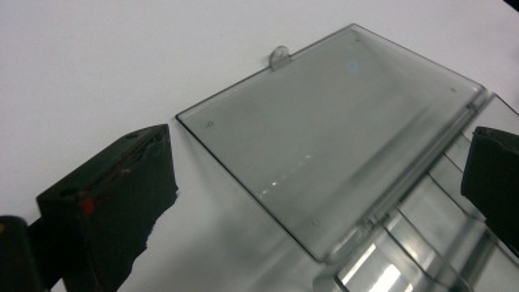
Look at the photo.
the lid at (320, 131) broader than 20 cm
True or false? False
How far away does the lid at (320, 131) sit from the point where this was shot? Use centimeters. 21.5
